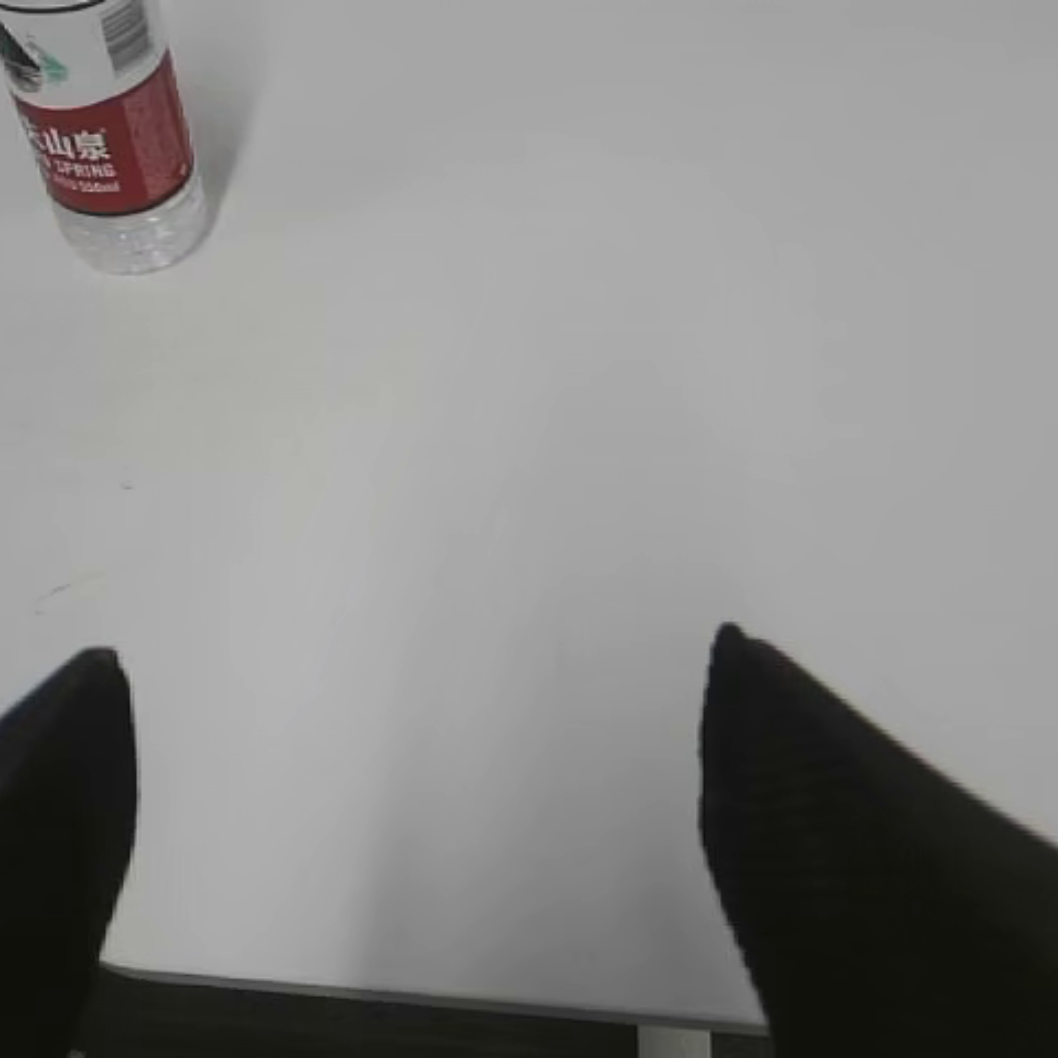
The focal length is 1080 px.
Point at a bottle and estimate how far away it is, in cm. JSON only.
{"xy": [104, 133], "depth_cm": 41.1}
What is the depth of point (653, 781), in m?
0.337
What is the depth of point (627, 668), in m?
0.359
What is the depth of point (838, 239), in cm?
47.1
